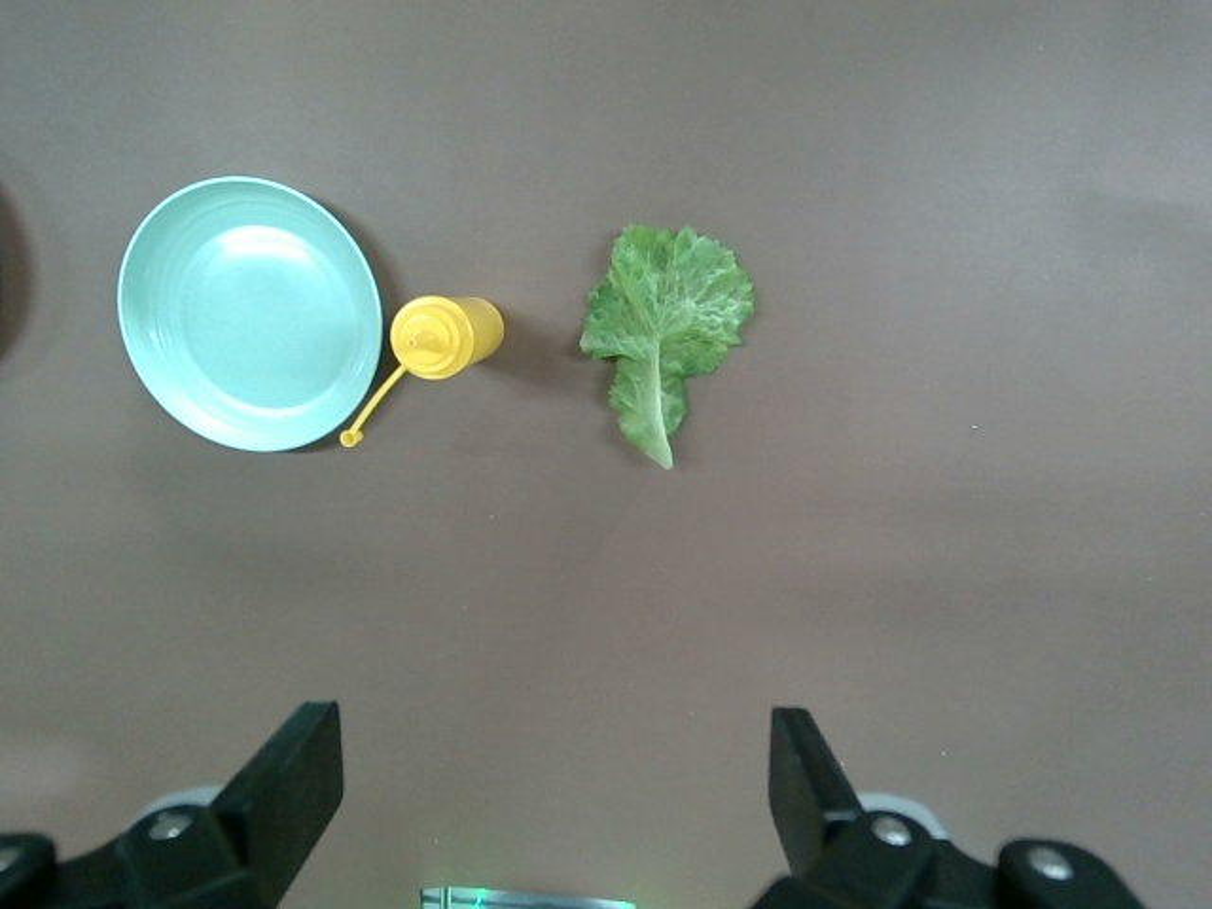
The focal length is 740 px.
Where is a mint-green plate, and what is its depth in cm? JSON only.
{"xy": [247, 313], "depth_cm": 55.7}
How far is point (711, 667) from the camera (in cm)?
61.1
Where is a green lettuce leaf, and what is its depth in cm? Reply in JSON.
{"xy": [665, 324], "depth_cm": 53.0}
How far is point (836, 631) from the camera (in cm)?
59.9
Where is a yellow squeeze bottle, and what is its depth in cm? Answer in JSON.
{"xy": [445, 336], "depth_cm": 41.0}
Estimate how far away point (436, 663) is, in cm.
62.0
